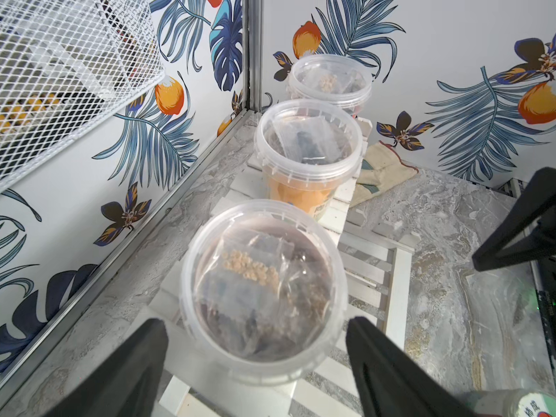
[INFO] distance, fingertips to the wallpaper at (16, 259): 16.4 inches
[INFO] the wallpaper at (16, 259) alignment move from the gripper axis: 13.3 inches left / 5.3 inches down
